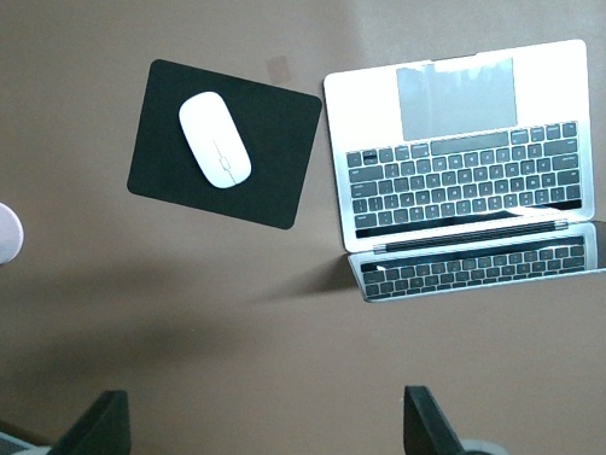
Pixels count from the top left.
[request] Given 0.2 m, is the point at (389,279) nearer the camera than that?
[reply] nope
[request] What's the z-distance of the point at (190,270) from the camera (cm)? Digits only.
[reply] 57.5
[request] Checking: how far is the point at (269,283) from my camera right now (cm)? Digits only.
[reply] 57.7
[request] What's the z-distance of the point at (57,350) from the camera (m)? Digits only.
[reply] 0.591
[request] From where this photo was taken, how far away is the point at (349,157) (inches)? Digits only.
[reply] 21.6
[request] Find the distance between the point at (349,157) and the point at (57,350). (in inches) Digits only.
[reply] 17.4
